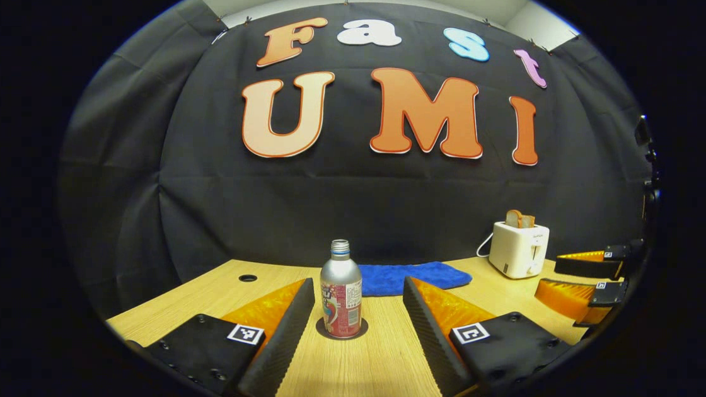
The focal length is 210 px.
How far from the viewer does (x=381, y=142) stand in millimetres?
536

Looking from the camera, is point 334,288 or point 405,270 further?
point 405,270

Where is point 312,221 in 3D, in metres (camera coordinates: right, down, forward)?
(-0.116, 0.075, 0.565)

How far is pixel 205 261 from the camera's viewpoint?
0.568 m

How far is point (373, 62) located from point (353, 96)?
17.4cm

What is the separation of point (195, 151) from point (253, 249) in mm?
440

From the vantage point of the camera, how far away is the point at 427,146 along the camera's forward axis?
1.776 feet

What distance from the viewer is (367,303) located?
371 mm

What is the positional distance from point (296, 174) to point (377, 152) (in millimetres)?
236

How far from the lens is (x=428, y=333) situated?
0.269ft

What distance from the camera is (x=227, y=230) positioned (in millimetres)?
571

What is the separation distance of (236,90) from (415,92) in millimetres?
610

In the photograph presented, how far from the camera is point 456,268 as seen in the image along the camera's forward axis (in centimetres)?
54.1

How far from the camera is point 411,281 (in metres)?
0.140

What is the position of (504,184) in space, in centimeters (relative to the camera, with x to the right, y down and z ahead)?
(50.2, -5.2, 53.1)

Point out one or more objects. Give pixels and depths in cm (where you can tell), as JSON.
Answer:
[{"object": "silver water bottle", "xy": [341, 296]}, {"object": "dark round coaster", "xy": [362, 331], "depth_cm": 27.2}]

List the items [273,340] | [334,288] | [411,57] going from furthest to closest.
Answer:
[411,57] > [334,288] > [273,340]

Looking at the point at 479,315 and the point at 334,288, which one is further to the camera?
the point at 334,288
